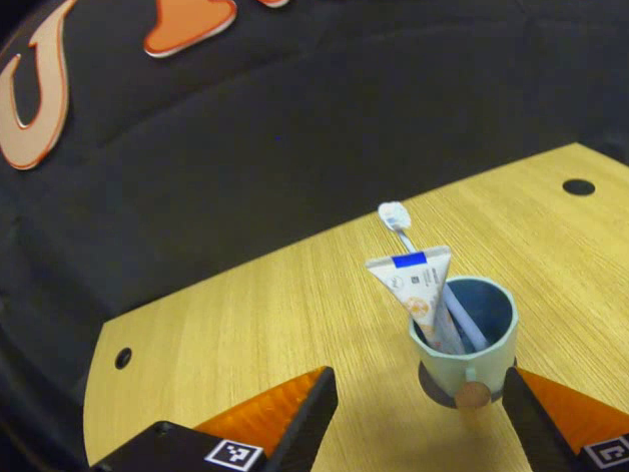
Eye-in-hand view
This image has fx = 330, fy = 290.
Question: Pick the farther one: point (486, 127) or point (366, 424).
Answer: point (486, 127)

Question: Quick one: depth of point (355, 453)? No need to be exact.
Answer: 208 mm

Question: is point (149, 254) nearer to camera compared to point (188, 130)
Reply YES or NO.
Answer: NO

Question: please estimate depth for point (505, 149)
No need to be exact.
Answer: 408 mm

Question: Straight-line distance, point (486, 127) to point (355, 453)? No need to be exact.
Answer: 471 mm

Question: What's the z-distance of point (281, 152) from the camera? No need to be exact.
Answer: 397 mm

Question: Between point (188, 130) and point (281, 152), how far is it? No need to be exact.
Answer: 127 mm

